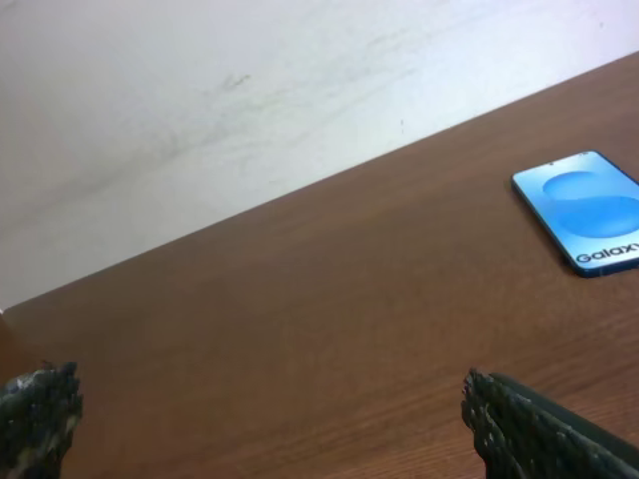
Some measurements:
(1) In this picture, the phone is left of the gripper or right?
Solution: right
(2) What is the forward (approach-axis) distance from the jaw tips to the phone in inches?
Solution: 8.3
